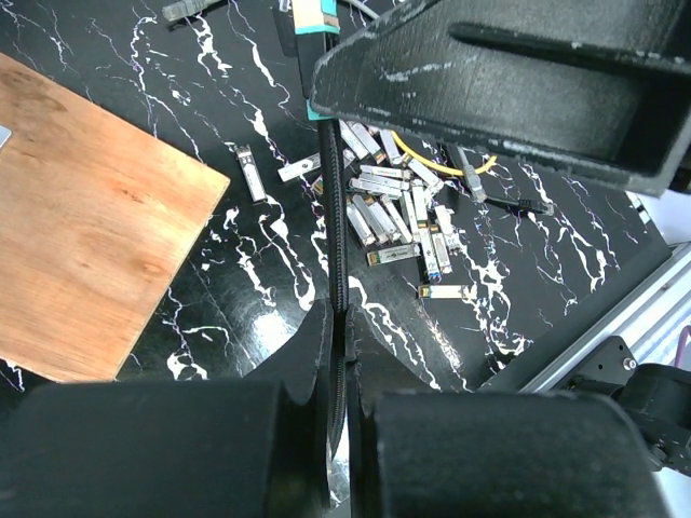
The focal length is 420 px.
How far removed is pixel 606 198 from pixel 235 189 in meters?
0.465

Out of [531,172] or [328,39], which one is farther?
[531,172]

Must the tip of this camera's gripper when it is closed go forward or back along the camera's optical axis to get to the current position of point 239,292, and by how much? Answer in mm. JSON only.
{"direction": "forward", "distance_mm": 248}

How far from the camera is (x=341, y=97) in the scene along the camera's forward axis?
0.328ft

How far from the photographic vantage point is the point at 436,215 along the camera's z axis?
460mm

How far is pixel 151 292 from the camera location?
36.4 cm

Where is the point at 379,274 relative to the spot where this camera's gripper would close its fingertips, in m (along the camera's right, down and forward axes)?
(0.036, -0.007, 0.290)

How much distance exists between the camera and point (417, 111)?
9.8cm

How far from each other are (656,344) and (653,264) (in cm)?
10.7

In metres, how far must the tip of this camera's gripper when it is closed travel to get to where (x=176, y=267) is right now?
0.271

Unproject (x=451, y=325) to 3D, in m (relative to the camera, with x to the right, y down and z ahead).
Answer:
(0.113, 0.067, 0.454)

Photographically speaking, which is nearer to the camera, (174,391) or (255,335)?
(174,391)

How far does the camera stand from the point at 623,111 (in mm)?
93

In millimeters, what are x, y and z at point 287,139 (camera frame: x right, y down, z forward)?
(-61, -127, 434)

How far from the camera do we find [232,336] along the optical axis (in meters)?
0.390

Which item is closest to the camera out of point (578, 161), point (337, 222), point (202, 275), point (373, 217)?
point (578, 161)

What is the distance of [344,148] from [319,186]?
5.3 centimetres

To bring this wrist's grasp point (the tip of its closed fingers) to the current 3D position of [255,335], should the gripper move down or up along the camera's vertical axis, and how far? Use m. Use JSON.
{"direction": "down", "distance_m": 0.049}

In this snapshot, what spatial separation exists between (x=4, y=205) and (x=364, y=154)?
32.4 cm

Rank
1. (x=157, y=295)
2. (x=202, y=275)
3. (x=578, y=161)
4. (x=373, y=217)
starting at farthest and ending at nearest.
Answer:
(x=373, y=217) → (x=202, y=275) → (x=157, y=295) → (x=578, y=161)

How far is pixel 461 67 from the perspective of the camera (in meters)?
0.094

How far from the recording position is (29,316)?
33.6 centimetres

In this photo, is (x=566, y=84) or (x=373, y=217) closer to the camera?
(x=566, y=84)

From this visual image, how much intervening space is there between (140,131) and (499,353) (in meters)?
0.429

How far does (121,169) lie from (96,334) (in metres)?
0.145

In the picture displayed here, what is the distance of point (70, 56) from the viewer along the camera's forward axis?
38.7cm

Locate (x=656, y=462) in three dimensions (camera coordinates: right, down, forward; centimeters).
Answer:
(2.3, 1.5, 3.1)
